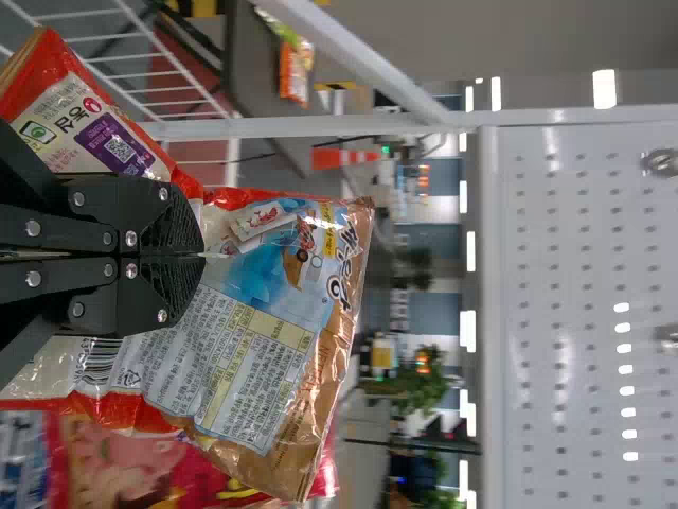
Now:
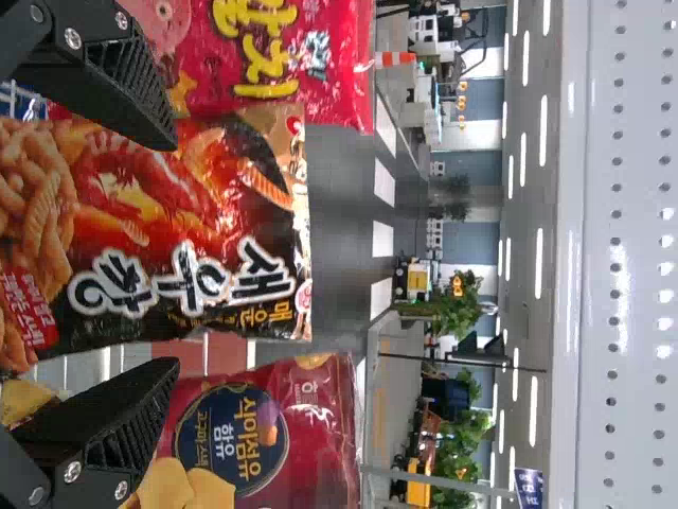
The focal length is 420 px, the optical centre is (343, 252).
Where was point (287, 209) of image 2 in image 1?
out of view
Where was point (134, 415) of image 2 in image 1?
on the gripper
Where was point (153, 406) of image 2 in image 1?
on the gripper
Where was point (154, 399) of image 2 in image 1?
on the gripper
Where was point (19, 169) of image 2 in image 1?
out of view
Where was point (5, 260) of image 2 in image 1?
out of view
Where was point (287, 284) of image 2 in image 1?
out of view
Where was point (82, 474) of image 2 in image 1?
on the gripper
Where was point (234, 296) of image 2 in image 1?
out of view
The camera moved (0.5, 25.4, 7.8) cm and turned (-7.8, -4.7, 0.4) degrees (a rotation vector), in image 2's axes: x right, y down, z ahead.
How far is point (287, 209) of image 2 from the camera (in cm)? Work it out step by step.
In image 1: out of view, so can't triangulate
Depth ≈ 28.1 cm
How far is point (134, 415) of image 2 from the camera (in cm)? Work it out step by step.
In image 1: it moves with the camera, so can't triangulate
Depth ≈ 11.4 cm
